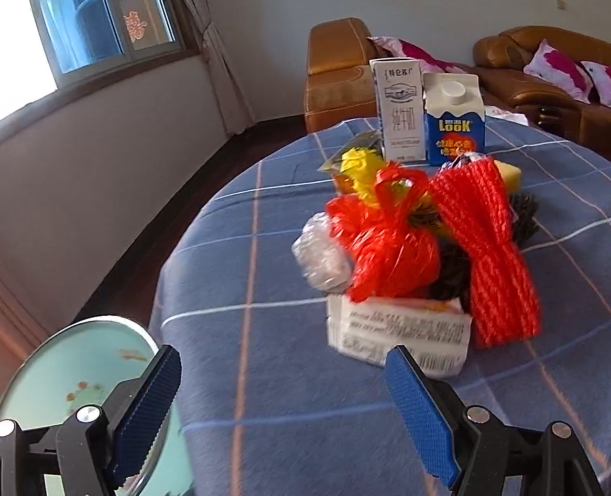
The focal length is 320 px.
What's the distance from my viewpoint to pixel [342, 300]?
7.2 in
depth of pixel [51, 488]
6.9 in
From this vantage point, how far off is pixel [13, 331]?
26.0 in
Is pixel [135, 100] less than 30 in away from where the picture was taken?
No
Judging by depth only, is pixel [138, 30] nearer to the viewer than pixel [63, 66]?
No
